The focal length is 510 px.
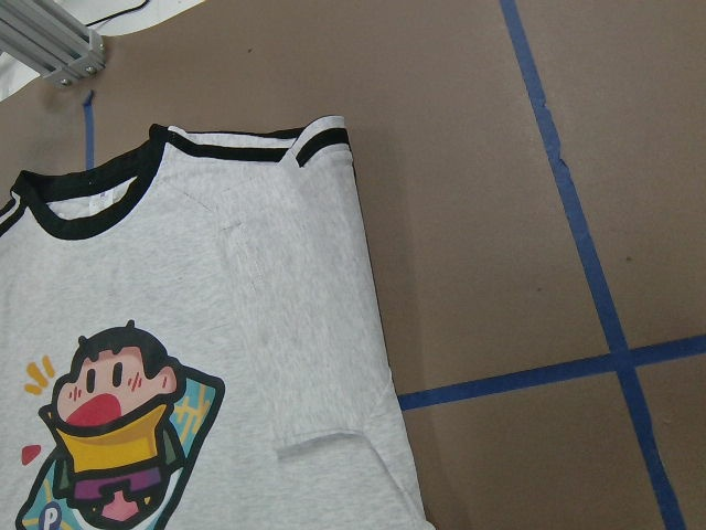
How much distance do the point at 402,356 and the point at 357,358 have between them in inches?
1.18

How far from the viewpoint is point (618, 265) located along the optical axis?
1.022 ft

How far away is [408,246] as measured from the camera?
36.1 centimetres

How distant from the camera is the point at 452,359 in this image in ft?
1.09

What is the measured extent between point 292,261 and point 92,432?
22.0cm

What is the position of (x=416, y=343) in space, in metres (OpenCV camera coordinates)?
(0.042, 0.054, 0.343)

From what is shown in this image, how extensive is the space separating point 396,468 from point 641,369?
15.6 centimetres

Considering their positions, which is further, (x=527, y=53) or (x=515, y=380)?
(x=527, y=53)

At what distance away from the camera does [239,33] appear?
466 mm

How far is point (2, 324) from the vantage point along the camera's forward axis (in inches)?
18.87

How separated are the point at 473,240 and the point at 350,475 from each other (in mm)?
176

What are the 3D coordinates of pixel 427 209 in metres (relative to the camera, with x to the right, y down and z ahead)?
(0.052, -0.039, 0.363)

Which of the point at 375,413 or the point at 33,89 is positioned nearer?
the point at 375,413

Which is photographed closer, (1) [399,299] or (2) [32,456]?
(1) [399,299]

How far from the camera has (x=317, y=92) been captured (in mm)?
421

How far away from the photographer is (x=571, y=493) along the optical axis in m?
0.29

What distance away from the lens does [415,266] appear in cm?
35.6

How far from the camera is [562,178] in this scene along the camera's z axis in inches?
13.23

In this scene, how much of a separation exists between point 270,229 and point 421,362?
0.510 feet

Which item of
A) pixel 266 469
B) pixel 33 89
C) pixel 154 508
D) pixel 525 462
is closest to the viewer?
pixel 525 462

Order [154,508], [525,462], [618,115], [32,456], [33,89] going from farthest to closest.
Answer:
[33,89]
[32,456]
[154,508]
[618,115]
[525,462]

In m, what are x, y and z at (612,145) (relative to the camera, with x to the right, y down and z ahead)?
(0.167, -0.077, 0.330)

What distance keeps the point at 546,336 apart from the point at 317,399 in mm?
156
